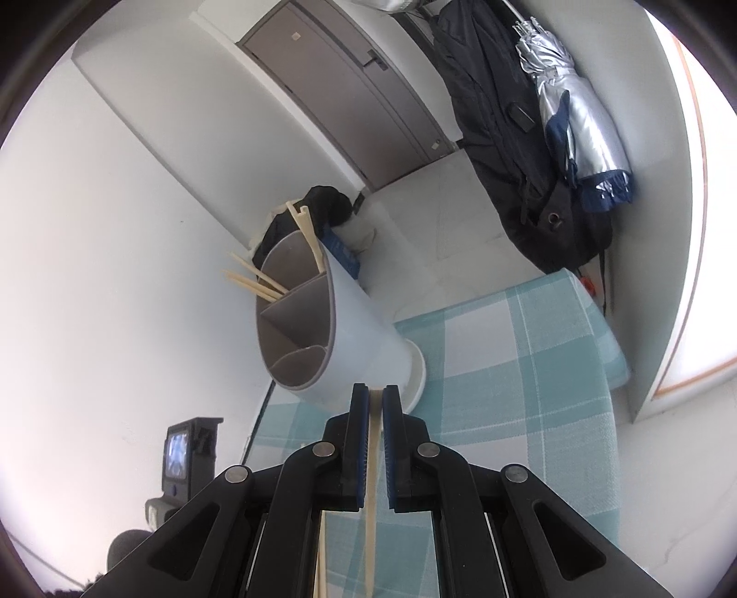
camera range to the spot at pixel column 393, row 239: 155 centimetres
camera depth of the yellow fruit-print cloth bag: not in the image
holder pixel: column 350, row 331
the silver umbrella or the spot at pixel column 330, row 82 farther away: the spot at pixel column 330, row 82
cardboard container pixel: not in view
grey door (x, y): column 350, row 92
